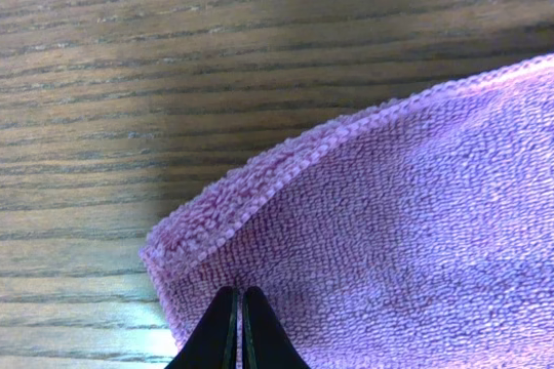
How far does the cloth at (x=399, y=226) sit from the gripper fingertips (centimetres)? I'd put it at 5.0 cm.
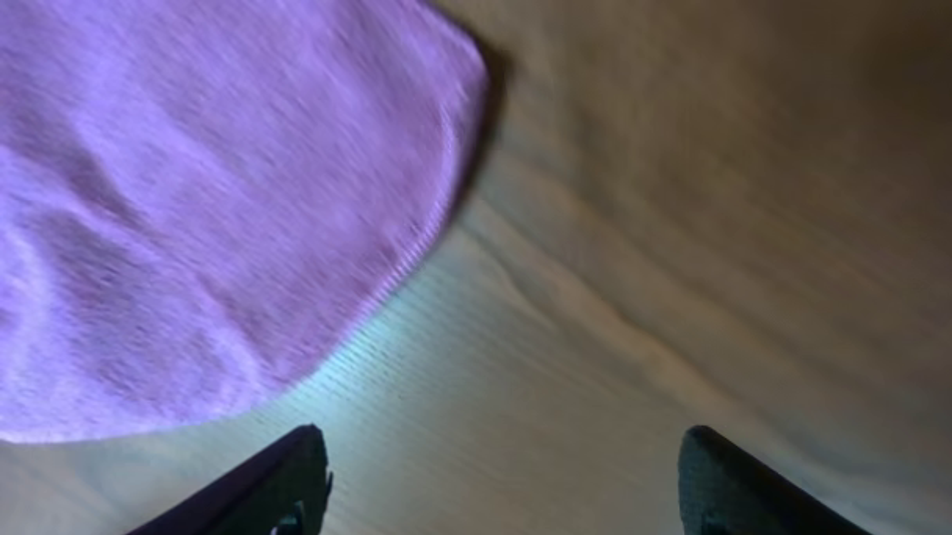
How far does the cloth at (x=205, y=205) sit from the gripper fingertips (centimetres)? I'd put it at 17.6 cm.
